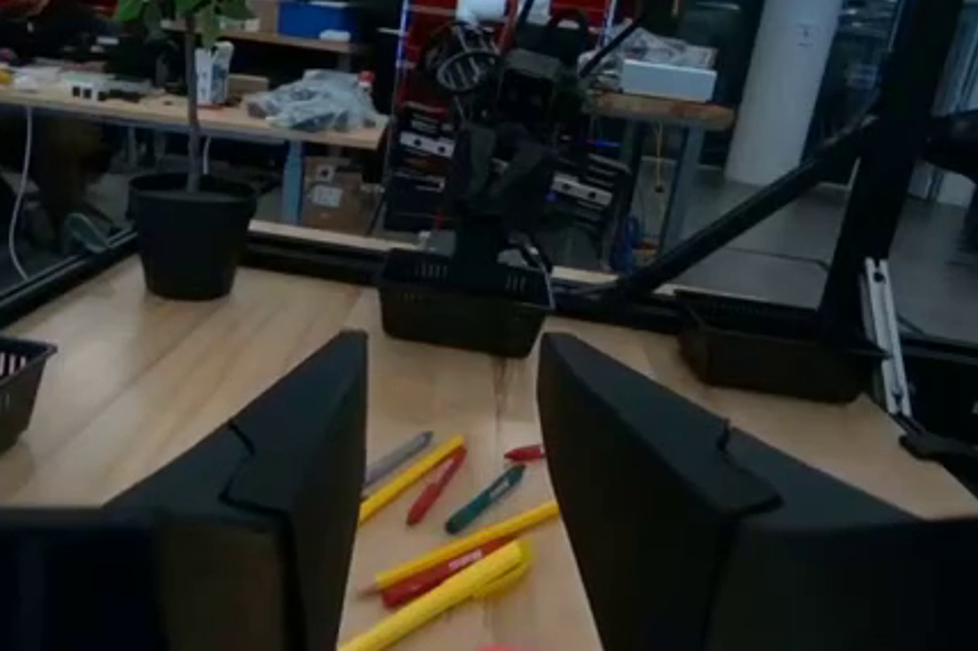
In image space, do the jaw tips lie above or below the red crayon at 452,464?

above

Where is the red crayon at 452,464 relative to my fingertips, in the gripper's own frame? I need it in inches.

right: 0.9 inches, down: 9.1 inches, forward: 11.6 inches

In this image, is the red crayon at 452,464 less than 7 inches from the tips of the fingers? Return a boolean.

false

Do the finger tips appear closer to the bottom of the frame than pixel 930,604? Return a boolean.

false

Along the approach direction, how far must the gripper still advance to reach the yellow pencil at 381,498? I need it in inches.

9.8 inches

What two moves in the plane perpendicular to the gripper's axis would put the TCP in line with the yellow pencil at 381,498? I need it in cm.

left: 2.1 centimetres, down: 22.2 centimetres

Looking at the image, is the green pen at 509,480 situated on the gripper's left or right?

right

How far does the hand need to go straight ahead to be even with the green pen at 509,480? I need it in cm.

28.5 centimetres

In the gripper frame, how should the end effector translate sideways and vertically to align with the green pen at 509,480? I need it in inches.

right: 2.3 inches, down: 9.3 inches

